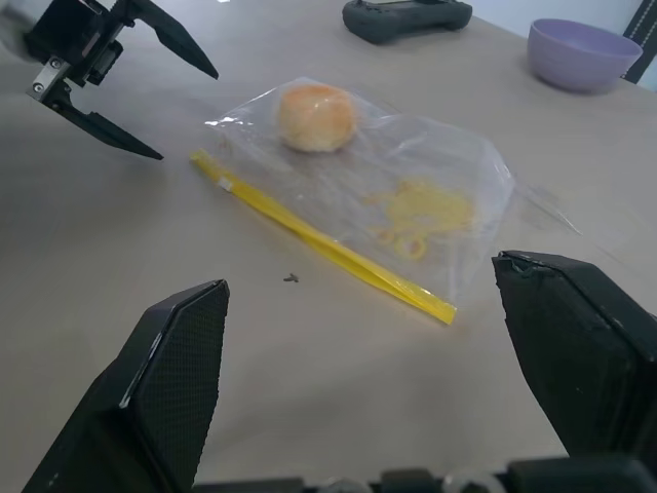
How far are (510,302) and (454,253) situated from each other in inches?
6.33

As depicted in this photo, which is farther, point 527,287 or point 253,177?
point 253,177

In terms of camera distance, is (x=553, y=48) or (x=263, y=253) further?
(x=553, y=48)

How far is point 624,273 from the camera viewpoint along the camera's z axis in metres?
0.266

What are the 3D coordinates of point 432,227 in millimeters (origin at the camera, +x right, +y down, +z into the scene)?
(70, -12, 263)

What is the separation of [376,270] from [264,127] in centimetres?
16.5

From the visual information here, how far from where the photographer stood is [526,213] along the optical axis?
29.6 centimetres

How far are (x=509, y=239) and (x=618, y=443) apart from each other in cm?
22.3

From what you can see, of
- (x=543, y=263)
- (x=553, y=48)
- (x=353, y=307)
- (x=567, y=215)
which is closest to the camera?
(x=543, y=263)

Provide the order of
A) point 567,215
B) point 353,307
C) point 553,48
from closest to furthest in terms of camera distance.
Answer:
point 353,307
point 567,215
point 553,48

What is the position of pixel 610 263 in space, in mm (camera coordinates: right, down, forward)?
(193, 12, 272)

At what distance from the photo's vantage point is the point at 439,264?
24.2cm

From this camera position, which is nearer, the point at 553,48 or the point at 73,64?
the point at 73,64

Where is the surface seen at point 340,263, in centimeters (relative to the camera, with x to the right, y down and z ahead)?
(0.9, 1.0, 23.9)

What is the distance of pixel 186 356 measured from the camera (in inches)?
2.97

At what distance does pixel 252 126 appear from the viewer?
32.5 cm

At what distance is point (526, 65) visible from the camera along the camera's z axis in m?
0.545

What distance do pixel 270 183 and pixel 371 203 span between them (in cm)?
7.1

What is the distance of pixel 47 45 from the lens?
0.236 metres

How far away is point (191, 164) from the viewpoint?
29.0cm

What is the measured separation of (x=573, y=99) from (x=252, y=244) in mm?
457

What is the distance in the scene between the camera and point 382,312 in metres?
0.217

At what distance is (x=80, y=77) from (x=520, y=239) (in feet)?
0.989
